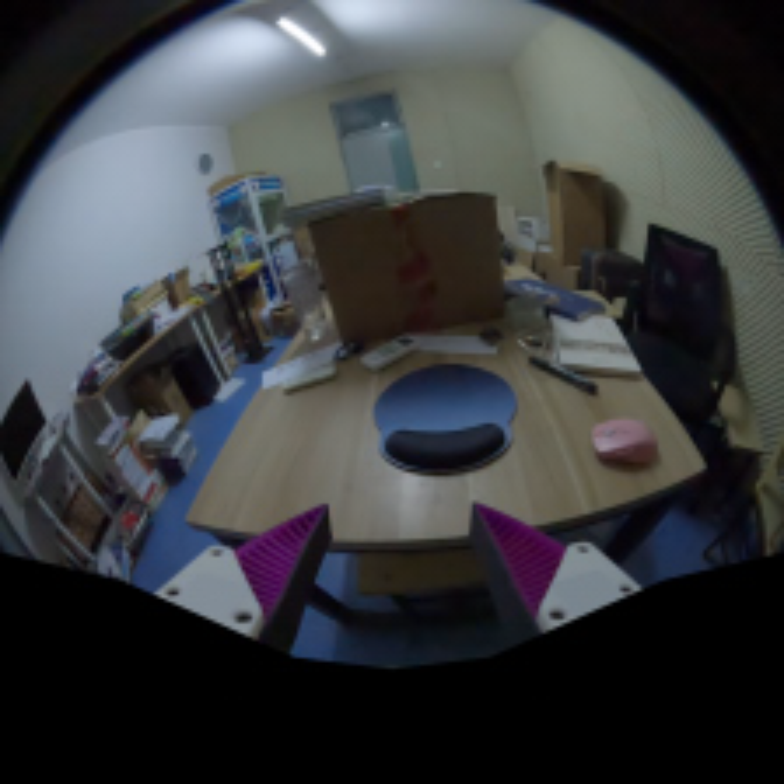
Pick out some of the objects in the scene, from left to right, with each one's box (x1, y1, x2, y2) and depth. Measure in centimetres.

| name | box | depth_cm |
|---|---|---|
| cardboard box | [126, 364, 192, 424] | 168.3 |
| cardboard box | [161, 266, 192, 308] | 203.9 |
| white remote control | [284, 364, 336, 392] | 64.0 |
| clear plastic bottle | [284, 259, 326, 340] | 73.4 |
| cardboard box | [308, 192, 504, 343] | 63.6 |
| white remote control | [360, 336, 416, 371] | 65.1 |
| blue mouse pad | [374, 364, 518, 472] | 46.2 |
| blue book | [504, 280, 606, 322] | 64.9 |
| black pen | [528, 357, 598, 396] | 44.4 |
| cardboard box | [536, 252, 581, 290] | 213.0 |
| cardboard box | [542, 161, 606, 266] | 148.8 |
| open notebook | [550, 315, 640, 374] | 51.8 |
| pink computer mouse | [592, 420, 658, 466] | 29.7 |

